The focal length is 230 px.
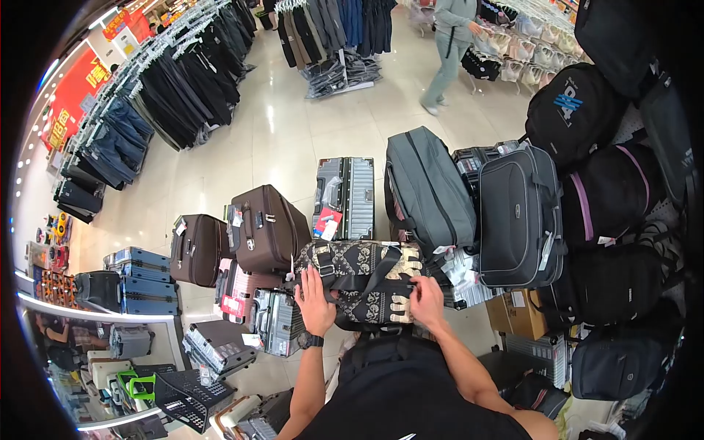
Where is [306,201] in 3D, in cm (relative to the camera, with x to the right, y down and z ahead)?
(-39.6, -17.4, 171.3)

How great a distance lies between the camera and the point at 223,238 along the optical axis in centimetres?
112.3

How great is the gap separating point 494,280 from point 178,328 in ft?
7.39

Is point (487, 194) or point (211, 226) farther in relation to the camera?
point (211, 226)

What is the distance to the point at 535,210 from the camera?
57.1cm

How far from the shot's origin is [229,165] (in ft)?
6.17

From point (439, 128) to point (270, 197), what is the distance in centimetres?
159.2

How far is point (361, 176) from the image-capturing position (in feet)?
3.39

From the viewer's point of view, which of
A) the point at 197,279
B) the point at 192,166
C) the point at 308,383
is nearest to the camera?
the point at 308,383

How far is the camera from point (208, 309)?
1.43m

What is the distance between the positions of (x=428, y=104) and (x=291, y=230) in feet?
5.71

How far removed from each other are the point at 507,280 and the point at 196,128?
8.953 feet

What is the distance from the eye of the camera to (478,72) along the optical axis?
1576 millimetres

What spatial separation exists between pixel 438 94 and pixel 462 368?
215.7 cm

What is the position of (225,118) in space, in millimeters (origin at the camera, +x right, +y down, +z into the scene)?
(-1380, -1113, 1886)

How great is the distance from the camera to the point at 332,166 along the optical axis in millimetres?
1043

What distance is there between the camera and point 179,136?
170.6cm

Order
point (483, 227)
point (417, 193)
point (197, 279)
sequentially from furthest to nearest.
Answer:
point (197, 279), point (483, 227), point (417, 193)

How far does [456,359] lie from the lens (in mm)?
425

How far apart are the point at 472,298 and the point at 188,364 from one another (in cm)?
220.5

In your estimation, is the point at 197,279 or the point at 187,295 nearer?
the point at 197,279

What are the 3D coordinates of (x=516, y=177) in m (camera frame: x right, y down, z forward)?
(0.552, -0.160, 0.625)

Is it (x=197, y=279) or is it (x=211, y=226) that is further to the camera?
(x=211, y=226)
